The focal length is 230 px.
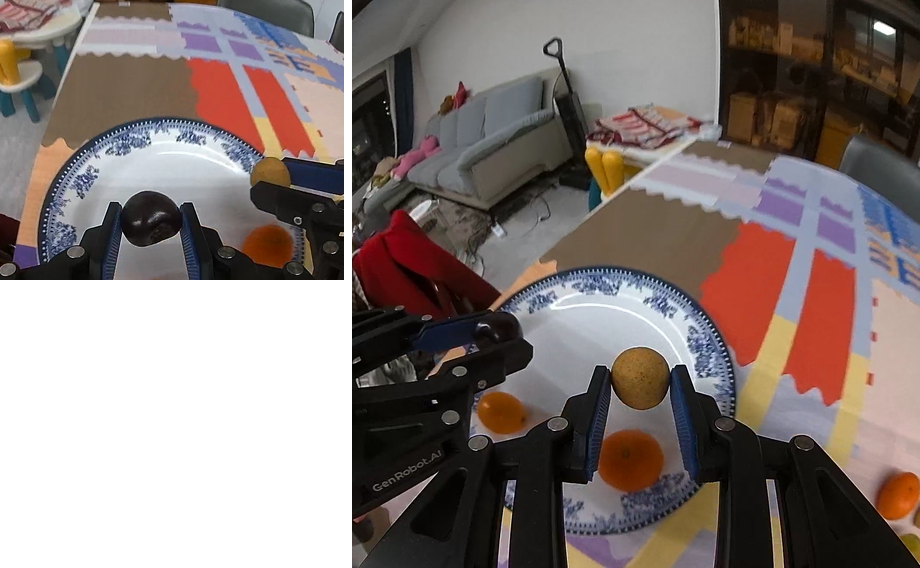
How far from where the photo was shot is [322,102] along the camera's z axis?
1.132ft

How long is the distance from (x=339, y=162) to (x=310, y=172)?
0.070ft

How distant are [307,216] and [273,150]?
165mm

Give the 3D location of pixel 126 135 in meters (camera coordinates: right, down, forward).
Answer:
(-0.042, -0.004, 0.209)

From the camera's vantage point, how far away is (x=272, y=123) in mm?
276

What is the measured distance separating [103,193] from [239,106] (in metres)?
0.197

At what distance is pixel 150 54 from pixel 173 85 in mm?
80

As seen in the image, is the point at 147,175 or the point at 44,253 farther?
the point at 147,175

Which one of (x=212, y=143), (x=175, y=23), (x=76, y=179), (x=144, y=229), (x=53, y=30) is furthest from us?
(x=53, y=30)

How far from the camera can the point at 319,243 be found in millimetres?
77

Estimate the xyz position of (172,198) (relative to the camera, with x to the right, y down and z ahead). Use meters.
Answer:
(0.001, 0.048, 0.186)

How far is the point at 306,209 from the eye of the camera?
0.096 meters

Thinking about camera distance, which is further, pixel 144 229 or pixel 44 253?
pixel 44 253

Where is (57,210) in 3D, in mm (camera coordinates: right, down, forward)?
(-85, 52, 151)

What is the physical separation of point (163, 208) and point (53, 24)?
3.564 feet

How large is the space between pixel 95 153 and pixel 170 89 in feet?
0.439

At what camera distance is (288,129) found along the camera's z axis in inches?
10.86

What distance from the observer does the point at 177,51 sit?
34.7 centimetres

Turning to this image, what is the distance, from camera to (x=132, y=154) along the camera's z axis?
7.96 inches

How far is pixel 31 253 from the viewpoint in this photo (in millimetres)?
132

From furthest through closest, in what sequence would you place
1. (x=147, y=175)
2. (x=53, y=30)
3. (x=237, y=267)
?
(x=53, y=30) → (x=147, y=175) → (x=237, y=267)

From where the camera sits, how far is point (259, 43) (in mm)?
439

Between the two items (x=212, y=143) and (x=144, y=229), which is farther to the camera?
(x=212, y=143)
